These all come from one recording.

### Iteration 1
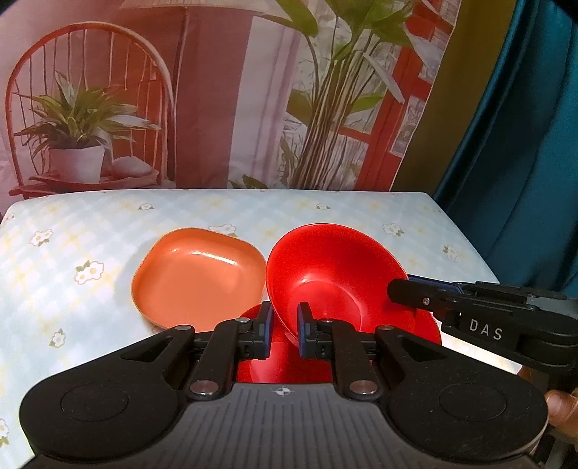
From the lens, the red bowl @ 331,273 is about 22.7 centimetres away.

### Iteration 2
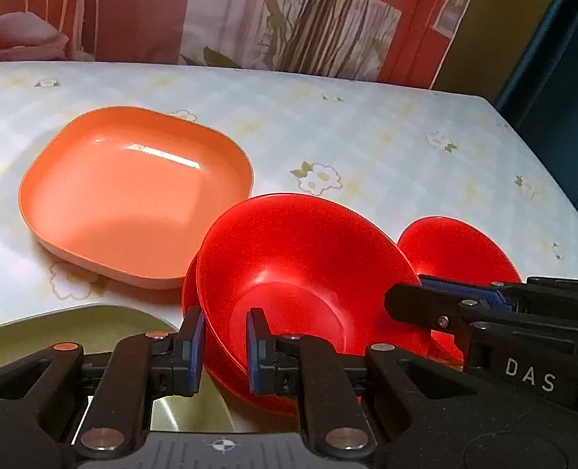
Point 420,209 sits 38.2 centimetres from the camera.
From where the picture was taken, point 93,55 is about 46.7 centimetres away.
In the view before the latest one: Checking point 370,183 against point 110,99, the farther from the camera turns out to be point 370,183.
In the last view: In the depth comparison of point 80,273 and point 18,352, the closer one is point 18,352.

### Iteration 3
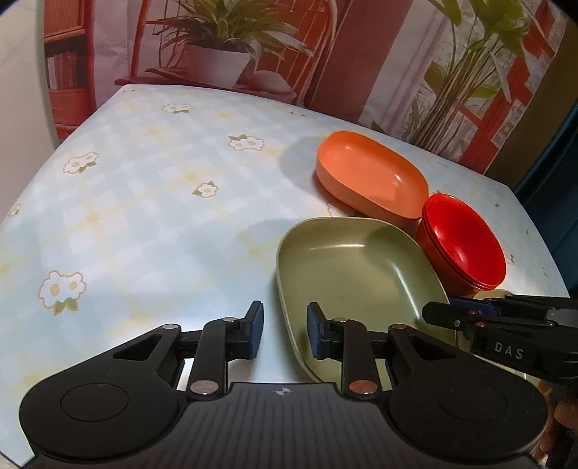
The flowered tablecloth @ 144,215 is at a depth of 22.2 centimetres.

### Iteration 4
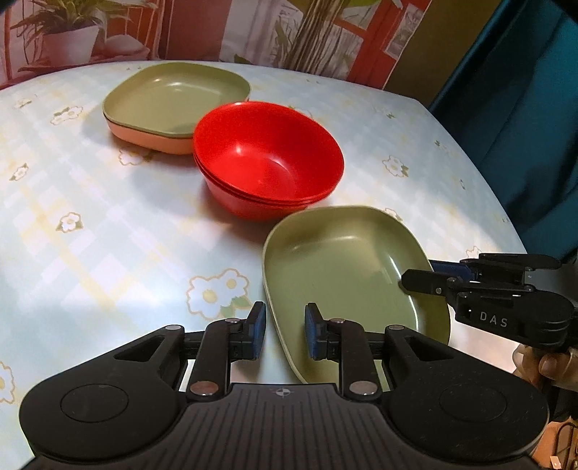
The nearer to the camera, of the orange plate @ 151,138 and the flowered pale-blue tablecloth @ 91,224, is the flowered pale-blue tablecloth.
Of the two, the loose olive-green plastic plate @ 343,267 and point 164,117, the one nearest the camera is the loose olive-green plastic plate @ 343,267.

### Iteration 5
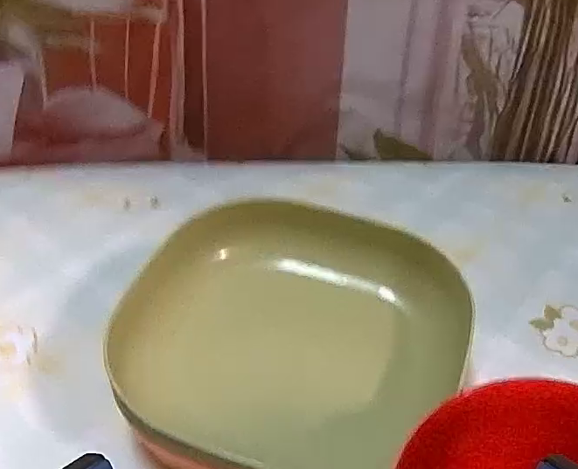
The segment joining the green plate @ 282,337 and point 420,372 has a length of 7.0 centimetres.
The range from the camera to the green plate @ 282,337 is 31.9 centimetres.
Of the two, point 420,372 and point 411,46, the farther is point 411,46.

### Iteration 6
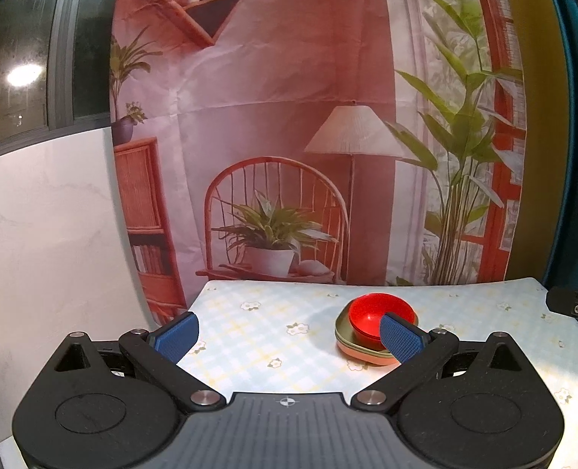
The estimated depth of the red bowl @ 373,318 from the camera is 50.5 centimetres.
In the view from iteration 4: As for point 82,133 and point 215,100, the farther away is point 215,100.
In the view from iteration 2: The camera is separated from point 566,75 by 54.0 centimetres.
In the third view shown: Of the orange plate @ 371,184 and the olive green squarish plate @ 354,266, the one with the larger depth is the orange plate.
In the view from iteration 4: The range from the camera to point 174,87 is 27.8 centimetres.
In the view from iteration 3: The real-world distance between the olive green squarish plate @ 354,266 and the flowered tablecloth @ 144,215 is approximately 19.4 centimetres.
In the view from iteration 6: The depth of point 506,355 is 6.9 centimetres.
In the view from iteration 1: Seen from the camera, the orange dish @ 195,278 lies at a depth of 32.2 centimetres.
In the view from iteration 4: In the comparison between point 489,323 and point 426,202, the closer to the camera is point 489,323.
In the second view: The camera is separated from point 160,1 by 43.5 centimetres.
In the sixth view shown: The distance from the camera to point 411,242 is 72.4 centimetres.
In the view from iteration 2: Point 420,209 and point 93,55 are 44.5 centimetres apart.
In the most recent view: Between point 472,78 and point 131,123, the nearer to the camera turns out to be point 472,78.
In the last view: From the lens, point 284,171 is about 72.0 centimetres away.
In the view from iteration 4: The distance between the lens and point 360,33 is 43.3 centimetres.
